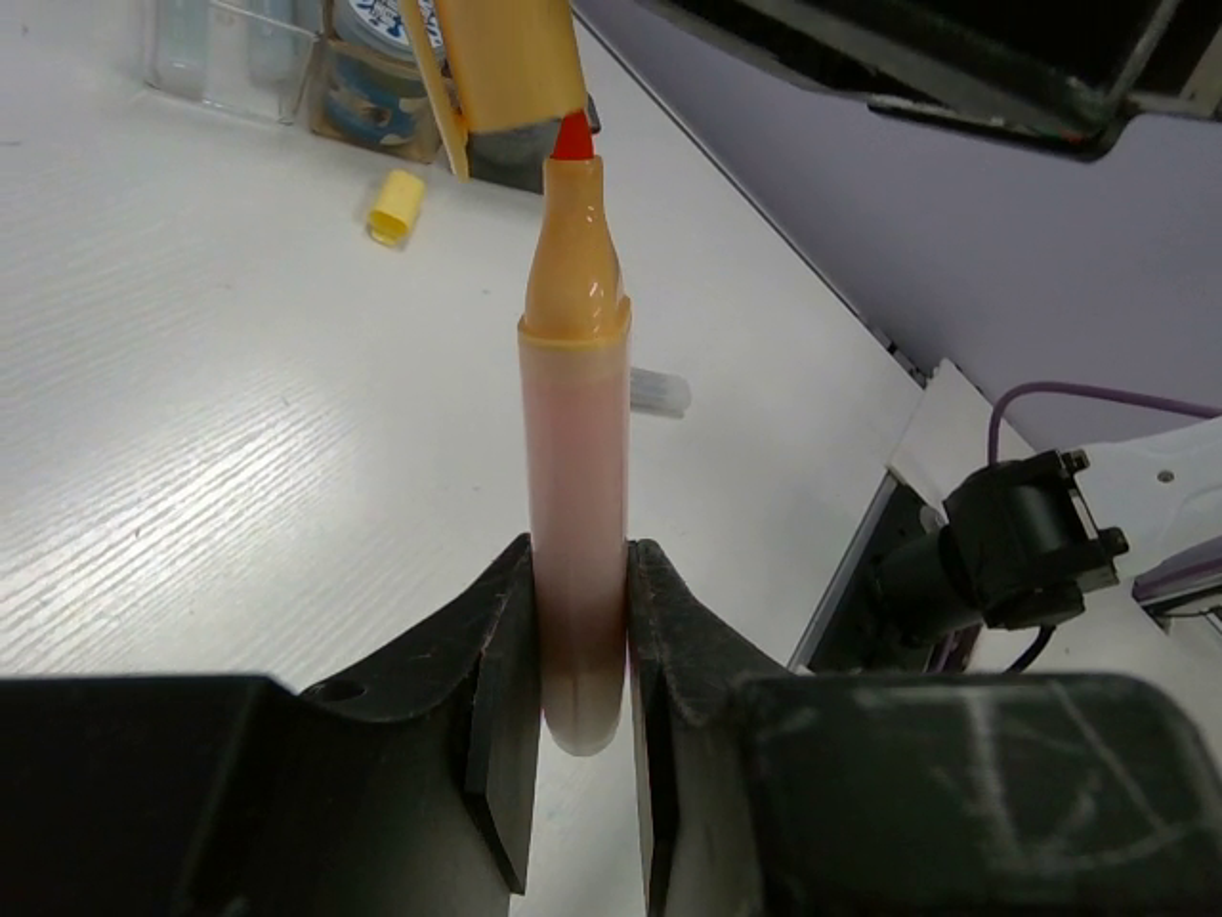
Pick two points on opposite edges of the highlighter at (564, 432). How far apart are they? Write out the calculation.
True span: about 1.4 cm
Edge pixels: (526, 432), (627, 432)
Span in pixels = 627 - 526 = 101 px
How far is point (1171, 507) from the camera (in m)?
0.36
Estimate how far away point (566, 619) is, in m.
0.12
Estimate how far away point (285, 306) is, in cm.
36.7
